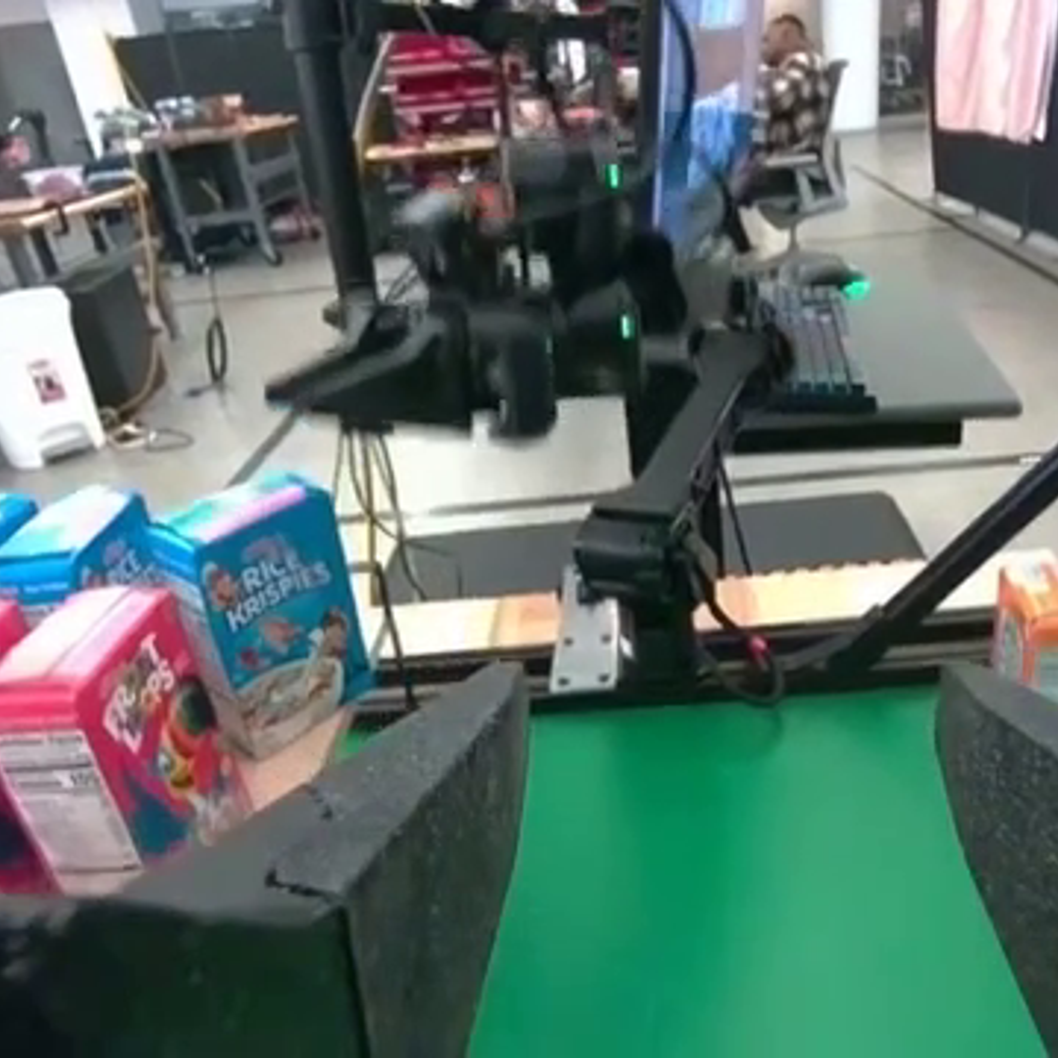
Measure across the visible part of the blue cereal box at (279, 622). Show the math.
Physical size ≈ 12.5 cm
Edge pixels: (227, 492), (319, 721)
Apparent size = √((319 − 227)² + (721 − 492)²) = 247 px
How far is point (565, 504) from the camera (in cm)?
288.6
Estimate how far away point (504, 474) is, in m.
3.116
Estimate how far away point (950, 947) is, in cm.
50.7
